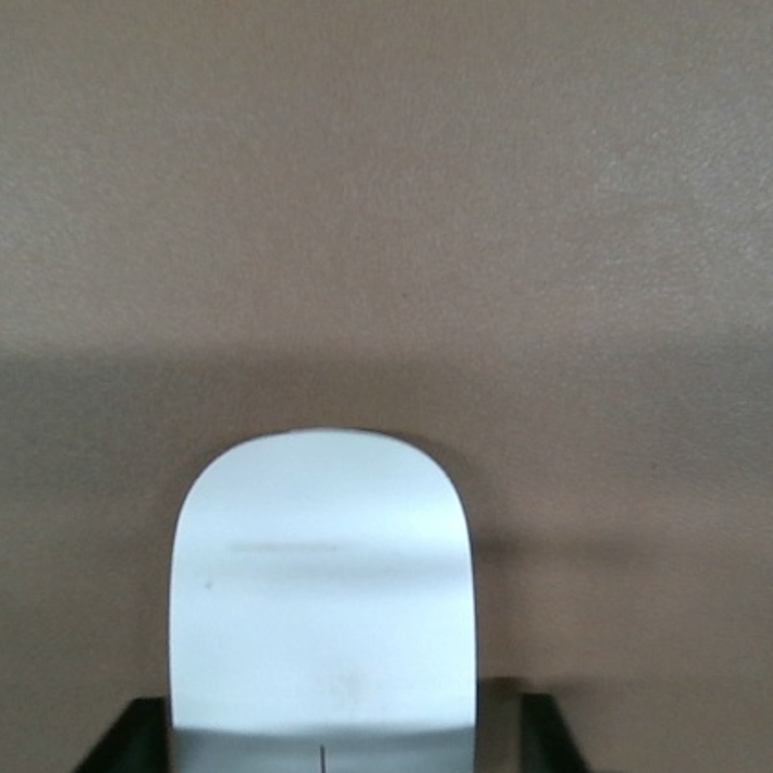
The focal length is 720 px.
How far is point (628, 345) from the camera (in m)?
0.138
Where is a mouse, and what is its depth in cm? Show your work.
Location: (321, 608)
Opposite edges: (170, 656), (475, 656)
Span in pixels = 475 − 170 = 305 px
True span ≈ 5.8 cm
Distance from the camera = focal length × true span / span in pixels = 720 × 5.8 / 305 = 13.7 cm
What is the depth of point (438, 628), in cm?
13.3
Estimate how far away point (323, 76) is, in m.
0.130
